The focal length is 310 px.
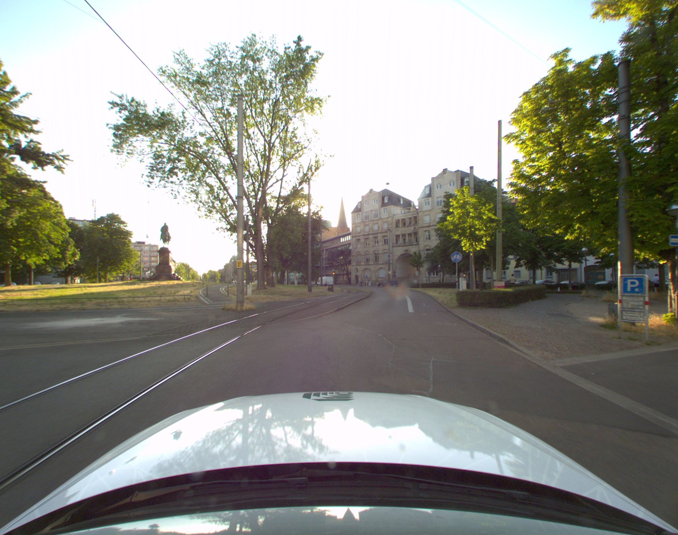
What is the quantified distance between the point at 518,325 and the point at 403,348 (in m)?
5.99

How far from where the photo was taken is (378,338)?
27.5 ft

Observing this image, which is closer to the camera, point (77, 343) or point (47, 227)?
point (77, 343)

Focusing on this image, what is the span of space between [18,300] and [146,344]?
21.6 meters

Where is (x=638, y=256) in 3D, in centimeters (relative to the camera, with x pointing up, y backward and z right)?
(32, -1055, 965)

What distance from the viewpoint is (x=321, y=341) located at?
7723mm

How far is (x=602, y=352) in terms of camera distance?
23.0 feet

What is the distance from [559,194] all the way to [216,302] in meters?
19.3

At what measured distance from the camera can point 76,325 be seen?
10.1m

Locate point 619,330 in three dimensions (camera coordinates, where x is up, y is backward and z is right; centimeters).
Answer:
(-190, -973, 840)

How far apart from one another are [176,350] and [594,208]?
14325mm

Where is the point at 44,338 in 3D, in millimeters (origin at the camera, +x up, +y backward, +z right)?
(-1885, -7811, -7910)

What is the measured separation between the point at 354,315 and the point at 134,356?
945 cm

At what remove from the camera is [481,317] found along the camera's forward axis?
43.0 feet

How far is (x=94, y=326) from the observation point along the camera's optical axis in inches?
385

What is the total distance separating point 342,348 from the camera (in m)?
7.17

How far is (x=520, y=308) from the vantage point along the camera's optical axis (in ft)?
53.8

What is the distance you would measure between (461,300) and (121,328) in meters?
15.3

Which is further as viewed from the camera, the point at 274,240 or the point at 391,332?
the point at 274,240

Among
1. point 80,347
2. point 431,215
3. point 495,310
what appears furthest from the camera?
point 431,215

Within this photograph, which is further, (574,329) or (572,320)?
(572,320)

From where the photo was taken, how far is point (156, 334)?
873 cm

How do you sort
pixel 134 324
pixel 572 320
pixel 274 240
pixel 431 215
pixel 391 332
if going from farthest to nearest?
1. pixel 431 215
2. pixel 274 240
3. pixel 572 320
4. pixel 134 324
5. pixel 391 332
